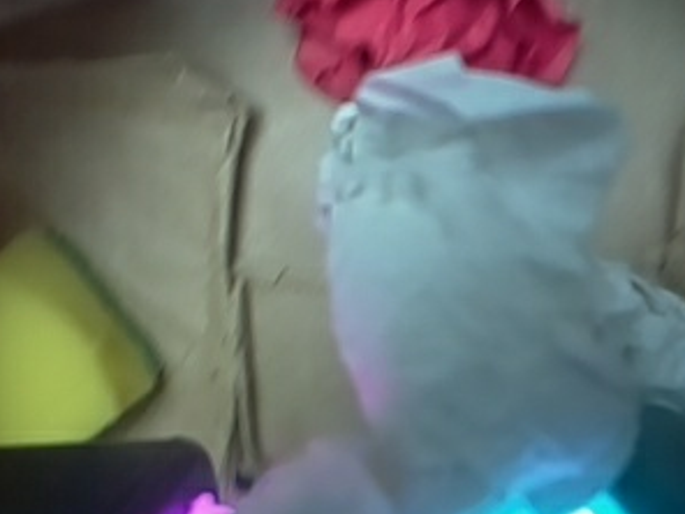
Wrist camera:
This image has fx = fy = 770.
### Give me the range from the camera to pixel 77,112. In centimeters, please. No need to be exact. Write numbers in words.
eighteen centimetres

### How long would a straight line from pixel 251,193 to pixel 1,241 be, in centimeters? No need to be exact. Write numbers in words.
six centimetres

### I need the actual distance from pixel 63,142 to pixel 461,26, not the on-screen one. In centimeters, please. No need to be exact. Write numbers in words.
ten centimetres

### Need to know the nearer one: pixel 461,26 or pixel 1,241.
pixel 461,26

### Camera distance of pixel 116,225, in centimeters? No need to be exact. Write numbers in words.
nineteen centimetres

### Is it more than 30 centimetres from the camera to pixel 285,179?
no

### Give the depth of pixel 63,142 relative to the camera. In centimeters, please. No need to be exact. Write numbers in words.
eighteen centimetres

### Determine the distance from pixel 77,112 to pixel 116,225. In centimeters, please. No need to be exact. Write numbers in words.
three centimetres

